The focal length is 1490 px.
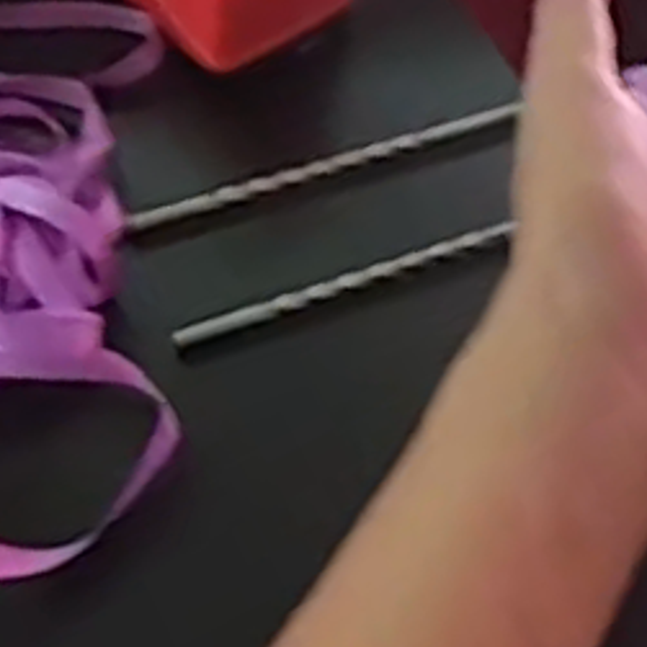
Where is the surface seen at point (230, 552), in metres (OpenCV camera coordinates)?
(-0.025, 0.062, 0.410)

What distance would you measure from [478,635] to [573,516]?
0.034 metres

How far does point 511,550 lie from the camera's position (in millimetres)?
322

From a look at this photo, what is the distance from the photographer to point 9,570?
383 mm

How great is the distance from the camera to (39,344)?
404mm

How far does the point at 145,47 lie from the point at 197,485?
7.22 inches

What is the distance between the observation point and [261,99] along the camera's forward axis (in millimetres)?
588

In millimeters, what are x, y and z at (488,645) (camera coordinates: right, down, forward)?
(35, 67, 316)

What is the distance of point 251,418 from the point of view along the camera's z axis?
42.0cm

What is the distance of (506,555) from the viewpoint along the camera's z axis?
322 millimetres

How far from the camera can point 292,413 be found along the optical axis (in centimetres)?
42.3

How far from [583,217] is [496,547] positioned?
0.079 metres

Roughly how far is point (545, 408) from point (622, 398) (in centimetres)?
2.0

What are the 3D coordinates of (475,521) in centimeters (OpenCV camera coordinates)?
(3.3, 4.2, 32.3)

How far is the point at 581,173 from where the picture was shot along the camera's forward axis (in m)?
0.346

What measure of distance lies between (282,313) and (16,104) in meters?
0.125

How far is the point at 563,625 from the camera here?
0.323m
